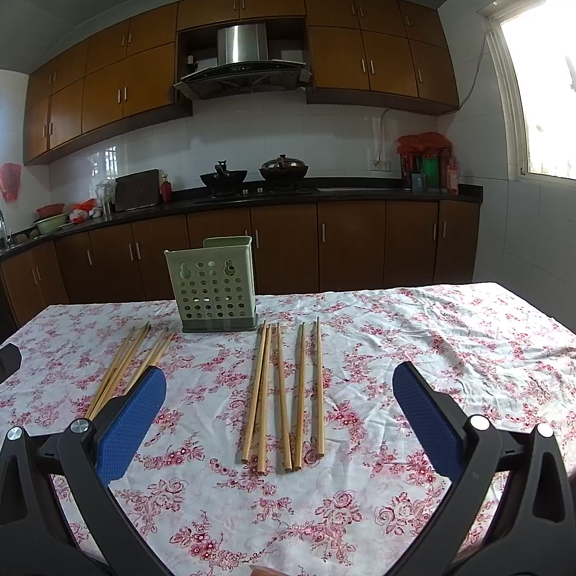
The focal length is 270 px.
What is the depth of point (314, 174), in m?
1.916
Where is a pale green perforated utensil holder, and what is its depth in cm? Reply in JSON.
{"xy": [214, 288], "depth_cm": 40.9}
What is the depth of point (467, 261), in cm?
157.8
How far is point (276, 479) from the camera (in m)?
0.195
